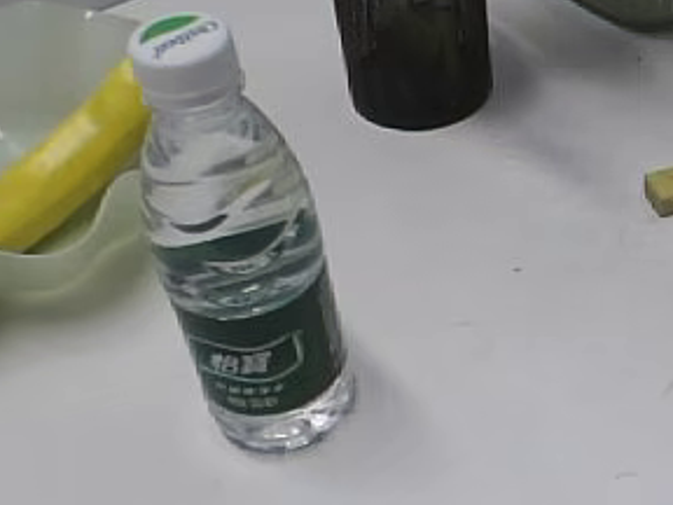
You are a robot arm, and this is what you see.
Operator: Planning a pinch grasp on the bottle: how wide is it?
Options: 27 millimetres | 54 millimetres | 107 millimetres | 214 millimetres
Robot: 54 millimetres
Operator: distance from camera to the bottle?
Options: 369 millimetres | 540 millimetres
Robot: 369 millimetres
